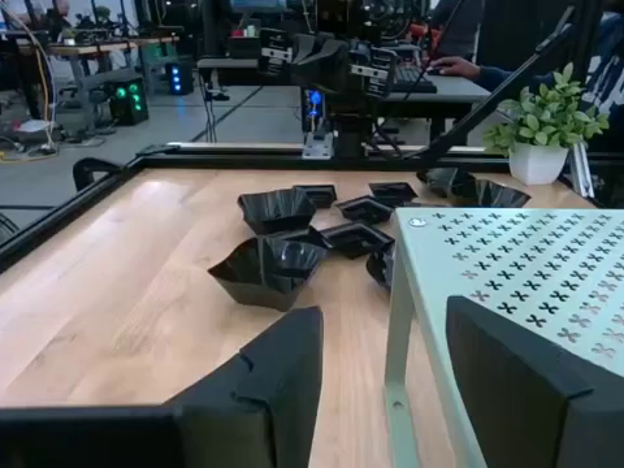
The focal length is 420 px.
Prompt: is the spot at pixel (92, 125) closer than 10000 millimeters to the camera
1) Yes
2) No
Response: 1

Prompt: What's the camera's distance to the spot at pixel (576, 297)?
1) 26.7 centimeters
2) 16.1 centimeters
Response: 2

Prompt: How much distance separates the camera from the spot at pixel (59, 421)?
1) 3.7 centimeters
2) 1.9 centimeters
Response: 1

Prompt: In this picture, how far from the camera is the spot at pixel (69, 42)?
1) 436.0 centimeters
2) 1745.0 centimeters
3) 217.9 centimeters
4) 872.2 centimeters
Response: 1

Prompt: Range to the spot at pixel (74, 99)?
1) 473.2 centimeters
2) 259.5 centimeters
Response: 1

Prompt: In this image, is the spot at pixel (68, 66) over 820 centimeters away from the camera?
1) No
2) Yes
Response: 1

